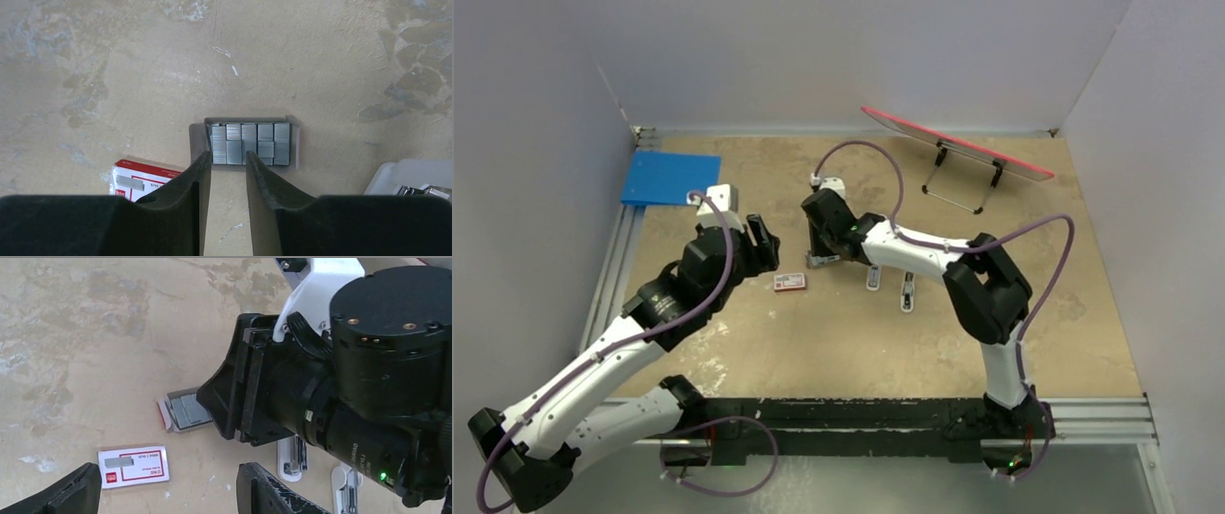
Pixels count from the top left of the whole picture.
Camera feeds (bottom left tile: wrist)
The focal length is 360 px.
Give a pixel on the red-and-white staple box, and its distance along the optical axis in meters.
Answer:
[134, 467], 0.351 meters

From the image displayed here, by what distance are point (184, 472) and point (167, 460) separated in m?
0.02

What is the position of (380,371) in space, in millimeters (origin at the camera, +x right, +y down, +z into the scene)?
(65, -6, 161)

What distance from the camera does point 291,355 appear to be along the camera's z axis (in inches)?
10.01

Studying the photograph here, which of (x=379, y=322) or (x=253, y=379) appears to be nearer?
(x=379, y=322)

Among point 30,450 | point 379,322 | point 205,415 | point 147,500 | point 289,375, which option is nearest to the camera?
point 379,322

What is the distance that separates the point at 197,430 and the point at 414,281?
0.932 ft

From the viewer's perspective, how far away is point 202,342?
45.2cm

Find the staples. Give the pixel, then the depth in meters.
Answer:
[190,412], 0.404 meters

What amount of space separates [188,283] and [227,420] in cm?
24.6

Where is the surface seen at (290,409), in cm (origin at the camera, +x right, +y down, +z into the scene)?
(4.2, 1.6, 24.5)

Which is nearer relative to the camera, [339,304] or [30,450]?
[339,304]

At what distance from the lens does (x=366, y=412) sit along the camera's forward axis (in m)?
0.18

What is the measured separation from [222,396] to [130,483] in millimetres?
128

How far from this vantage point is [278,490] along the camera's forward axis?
11.0 centimetres

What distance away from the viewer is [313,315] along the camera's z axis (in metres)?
0.25

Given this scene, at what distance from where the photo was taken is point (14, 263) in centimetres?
38.8

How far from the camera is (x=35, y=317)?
14.86 inches

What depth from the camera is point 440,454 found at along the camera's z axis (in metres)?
0.19
